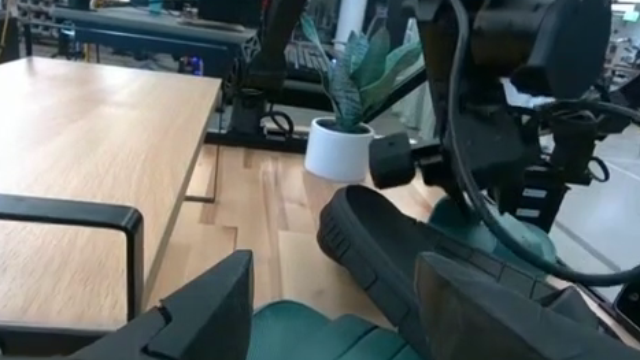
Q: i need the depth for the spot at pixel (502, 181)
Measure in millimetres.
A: 336 millimetres
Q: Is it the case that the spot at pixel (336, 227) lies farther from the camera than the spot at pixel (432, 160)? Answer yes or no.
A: no
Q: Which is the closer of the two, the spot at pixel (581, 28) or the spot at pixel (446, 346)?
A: the spot at pixel (446, 346)
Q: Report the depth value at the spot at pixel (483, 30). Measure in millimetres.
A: 314 millimetres
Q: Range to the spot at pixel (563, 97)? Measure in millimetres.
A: 290 millimetres
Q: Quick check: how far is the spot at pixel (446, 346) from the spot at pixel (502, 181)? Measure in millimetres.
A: 273 millimetres
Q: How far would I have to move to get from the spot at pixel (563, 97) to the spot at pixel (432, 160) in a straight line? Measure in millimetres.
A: 115 millimetres
